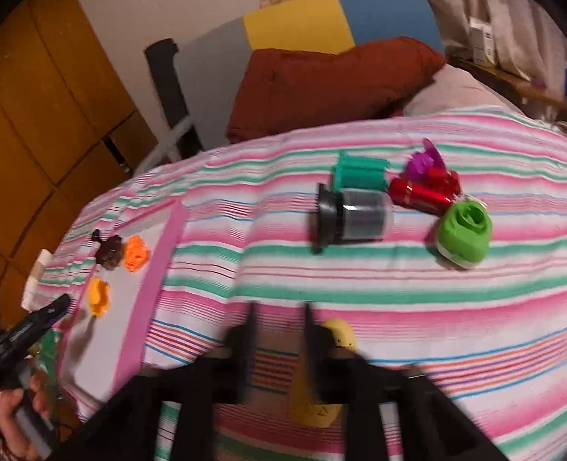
From the lens, pixel 313,206 is about ten inches away.
Pixel 313,206 and pixel 176,240 sit about seven inches from each other.
Straight-line distance, pixel 469,186 to pixel 375,297: eight inches.
Pixel 403,322 is at a depth of six inches.
Measured point to point, pixel 285,363 and pixel 403,322 are four inches apart.
In this image, the depth of pixel 469,186 is roughly nine inches.
In camera coordinates, pixel 176,240 has a depth of eleven inches.
